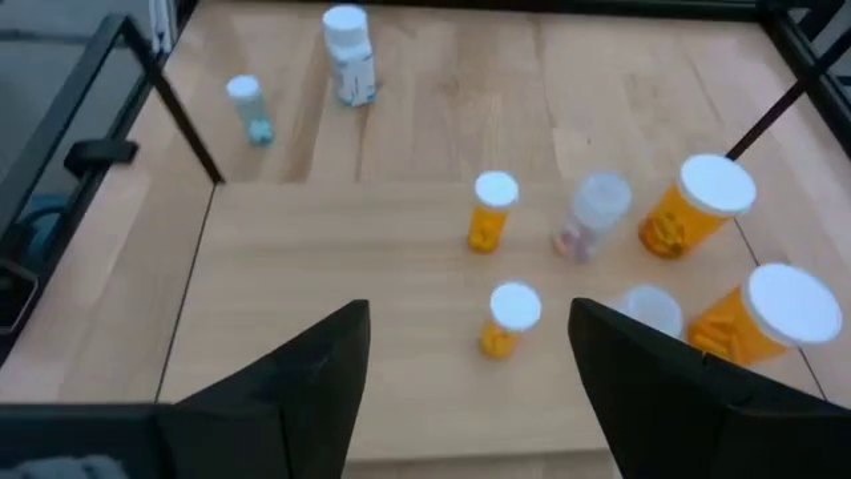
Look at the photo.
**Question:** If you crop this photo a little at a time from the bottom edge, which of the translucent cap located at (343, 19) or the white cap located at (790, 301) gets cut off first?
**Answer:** The white cap.

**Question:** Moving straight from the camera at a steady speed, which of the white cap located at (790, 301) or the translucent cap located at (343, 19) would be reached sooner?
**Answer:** The white cap.

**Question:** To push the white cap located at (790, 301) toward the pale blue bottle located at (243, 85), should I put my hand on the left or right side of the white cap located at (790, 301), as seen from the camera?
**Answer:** Right.

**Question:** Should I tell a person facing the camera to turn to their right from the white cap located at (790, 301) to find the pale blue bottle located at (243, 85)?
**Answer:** Yes.

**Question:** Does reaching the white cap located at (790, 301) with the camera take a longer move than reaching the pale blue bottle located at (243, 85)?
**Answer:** No.

